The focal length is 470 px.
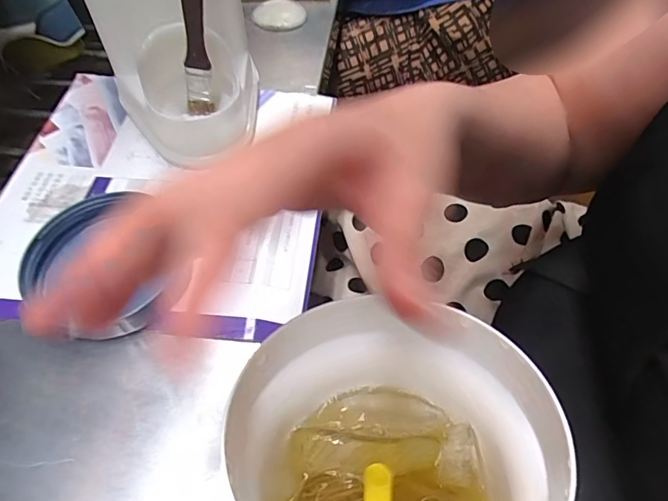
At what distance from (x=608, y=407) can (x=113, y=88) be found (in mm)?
538

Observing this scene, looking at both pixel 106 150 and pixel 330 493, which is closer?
pixel 330 493

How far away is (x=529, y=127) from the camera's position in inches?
11.36

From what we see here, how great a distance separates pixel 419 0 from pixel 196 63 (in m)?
0.445

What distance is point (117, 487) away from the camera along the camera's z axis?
291 millimetres

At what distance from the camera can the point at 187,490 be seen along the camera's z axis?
29.0 centimetres

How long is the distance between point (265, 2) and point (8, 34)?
0.307 meters

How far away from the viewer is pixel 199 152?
436 millimetres

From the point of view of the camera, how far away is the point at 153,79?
43.0 cm

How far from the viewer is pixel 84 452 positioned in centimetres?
30.2

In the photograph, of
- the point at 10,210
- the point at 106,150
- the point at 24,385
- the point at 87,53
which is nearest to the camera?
the point at 24,385

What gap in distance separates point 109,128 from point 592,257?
45.7cm

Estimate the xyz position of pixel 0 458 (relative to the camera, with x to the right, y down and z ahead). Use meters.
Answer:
(-0.211, 0.132, 0.299)

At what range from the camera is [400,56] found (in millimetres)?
712

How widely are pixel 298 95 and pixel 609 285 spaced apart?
366 mm

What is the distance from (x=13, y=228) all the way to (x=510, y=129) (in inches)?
15.84

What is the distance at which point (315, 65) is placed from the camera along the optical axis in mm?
561

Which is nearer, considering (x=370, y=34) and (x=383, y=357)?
(x=383, y=357)

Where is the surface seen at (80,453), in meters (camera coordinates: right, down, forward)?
(-0.162, 0.130, 0.302)

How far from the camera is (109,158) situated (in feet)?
1.490

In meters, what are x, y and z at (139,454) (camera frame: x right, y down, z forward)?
(-0.125, 0.131, 0.302)

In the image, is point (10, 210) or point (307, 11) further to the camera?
point (307, 11)

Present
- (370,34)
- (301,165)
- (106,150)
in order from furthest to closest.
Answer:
(370,34) > (106,150) > (301,165)
